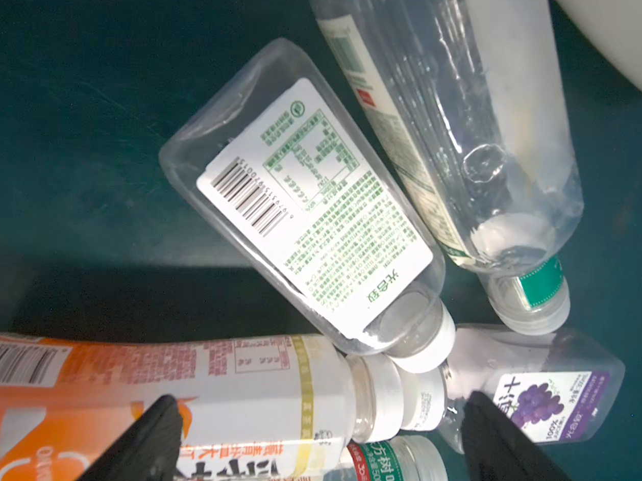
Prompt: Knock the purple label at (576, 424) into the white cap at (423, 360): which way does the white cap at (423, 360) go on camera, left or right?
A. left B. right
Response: A

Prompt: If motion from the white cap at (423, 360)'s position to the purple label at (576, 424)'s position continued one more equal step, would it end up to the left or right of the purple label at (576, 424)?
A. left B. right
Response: B

